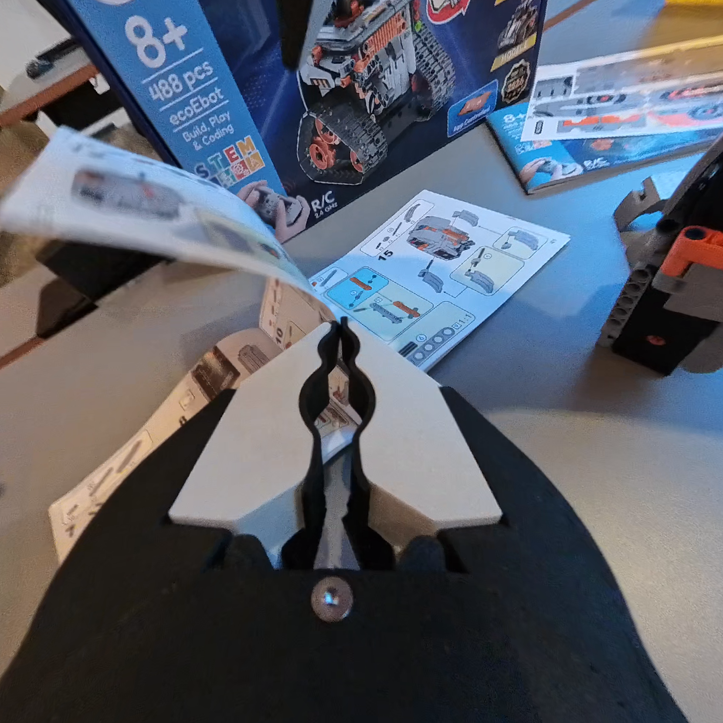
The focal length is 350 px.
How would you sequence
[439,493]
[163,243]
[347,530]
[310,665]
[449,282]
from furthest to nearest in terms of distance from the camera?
1. [449,282]
2. [347,530]
3. [163,243]
4. [439,493]
5. [310,665]

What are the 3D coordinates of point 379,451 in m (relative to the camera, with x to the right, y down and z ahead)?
(0.004, 0.020, 0.078)

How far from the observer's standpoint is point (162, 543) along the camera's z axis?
6.0cm

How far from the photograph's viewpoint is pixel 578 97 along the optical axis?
30.8 centimetres

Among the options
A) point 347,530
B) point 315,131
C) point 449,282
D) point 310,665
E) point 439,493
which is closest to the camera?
point 310,665

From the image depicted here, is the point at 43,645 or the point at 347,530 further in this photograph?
the point at 347,530

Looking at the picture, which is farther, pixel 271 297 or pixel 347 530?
pixel 271 297

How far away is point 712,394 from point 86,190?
26.2 cm

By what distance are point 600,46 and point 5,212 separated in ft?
1.63

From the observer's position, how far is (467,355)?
0.682ft

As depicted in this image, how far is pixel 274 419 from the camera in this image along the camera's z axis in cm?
8.5

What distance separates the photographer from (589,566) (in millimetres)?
60

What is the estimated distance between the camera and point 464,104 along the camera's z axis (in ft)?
1.01

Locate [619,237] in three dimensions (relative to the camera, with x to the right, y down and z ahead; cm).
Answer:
(15.9, -7.7, 22.5)

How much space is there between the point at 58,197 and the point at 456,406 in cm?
13.1

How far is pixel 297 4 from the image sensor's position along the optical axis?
0.11 metres

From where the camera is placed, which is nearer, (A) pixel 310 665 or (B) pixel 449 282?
(A) pixel 310 665

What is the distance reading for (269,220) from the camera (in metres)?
0.29

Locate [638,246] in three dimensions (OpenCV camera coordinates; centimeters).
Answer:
(15.9, -6.6, 21.0)

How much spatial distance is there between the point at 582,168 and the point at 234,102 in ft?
0.81

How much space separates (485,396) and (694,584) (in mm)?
100

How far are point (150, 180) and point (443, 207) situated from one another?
21.7 cm

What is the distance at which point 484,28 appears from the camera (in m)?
0.27
